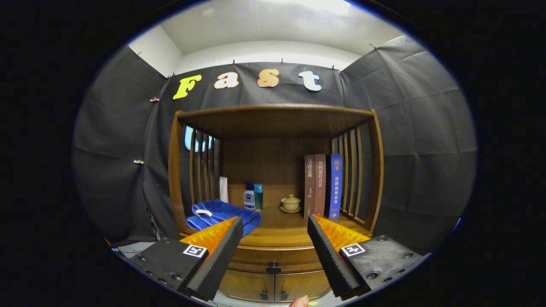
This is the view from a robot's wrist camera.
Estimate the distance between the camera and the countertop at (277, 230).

37.9 cm.

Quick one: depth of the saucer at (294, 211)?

52.4 cm.

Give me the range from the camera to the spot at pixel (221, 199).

53.6 cm.

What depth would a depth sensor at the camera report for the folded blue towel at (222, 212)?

36.9 cm.

